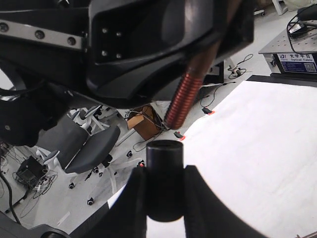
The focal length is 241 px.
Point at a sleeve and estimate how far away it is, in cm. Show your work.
Pixel: (164, 190)
Endpoints: (165, 140), (165, 222)
Size in the image = 222 − 140 = 82 px
True size ≈ 3.4 cm
Distance = focal length × true size / size in the image = 241 × 3.4 / 82 = 10.0 cm
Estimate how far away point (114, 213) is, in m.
0.078
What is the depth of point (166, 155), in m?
0.101
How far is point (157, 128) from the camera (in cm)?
258.6
